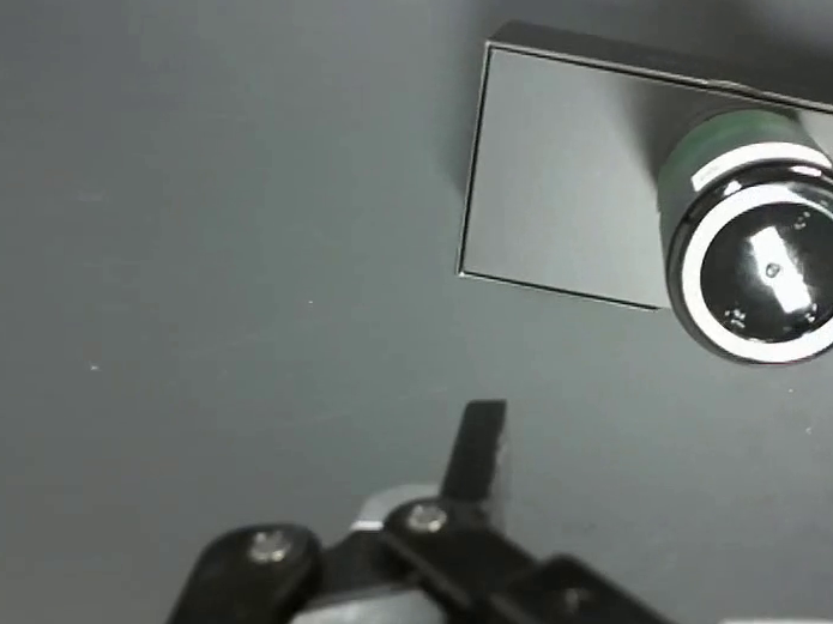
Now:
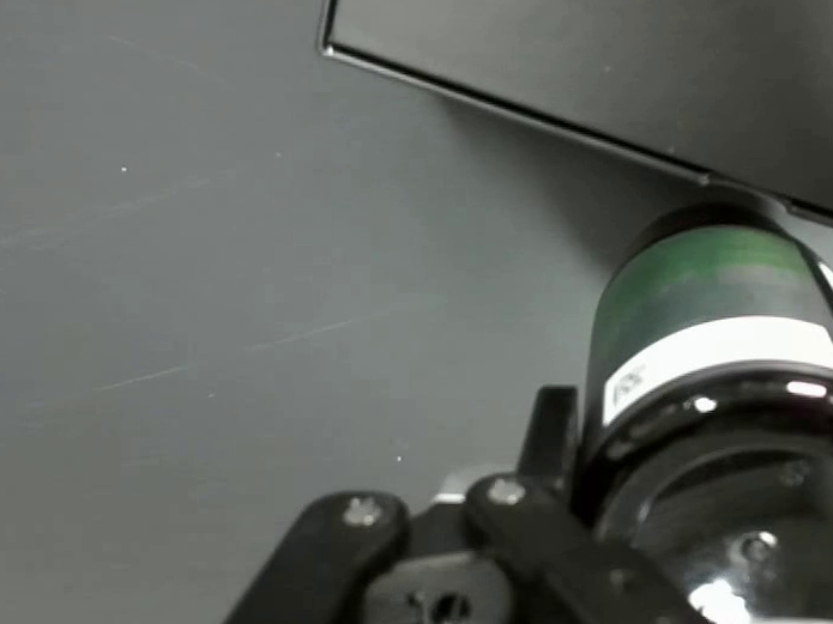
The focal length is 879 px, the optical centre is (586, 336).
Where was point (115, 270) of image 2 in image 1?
[302, 357]
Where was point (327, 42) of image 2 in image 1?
[461, 270]
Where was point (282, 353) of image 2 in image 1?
[401, 404]
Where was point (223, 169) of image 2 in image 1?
[372, 303]
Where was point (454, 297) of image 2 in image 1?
[507, 374]
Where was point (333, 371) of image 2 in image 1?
[432, 415]
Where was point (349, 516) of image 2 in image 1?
on the gripper
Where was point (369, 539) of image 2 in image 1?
on the gripper
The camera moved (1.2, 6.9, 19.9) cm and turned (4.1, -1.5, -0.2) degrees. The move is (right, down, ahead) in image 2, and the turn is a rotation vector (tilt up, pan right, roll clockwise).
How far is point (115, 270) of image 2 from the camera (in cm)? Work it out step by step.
Match in image 1: (302, 357)
Lens distortion: small
Corrected for the turn = (302, 357) rotated by (-4.1, 1.5, 0.2) degrees = (326, 419)
Shift in x = 326 - 115 = 211 px
Pixels from centre = 326 - 586 = -260 px
Depth = (focal length * move right - pixels from centre * move ahead) / shift = (879 * 1.2 - (-260) * 19.9) / 211 = (1054.8 - (-5174)) / 211 = 6228.8 / 211 = 29.5 cm
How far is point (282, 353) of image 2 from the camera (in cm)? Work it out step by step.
Match in image 1: (401, 404)
Lens distortion: small
Corrected for the turn = (401, 404) rotated by (-4.1, 1.5, 0.2) degrees = (423, 467)
Shift in x = 423 - 282 = 141 px
Pixels from centre = 423 - 586 = -163 px
Depth = (focal length * move right - pixels from centre * move ahead) / shift = (879 * 1.2 - (-163) * 19.9) / 141 = (1054.8 - (-3243.7)) / 141 = 4298.5 / 141 = 30.5 cm
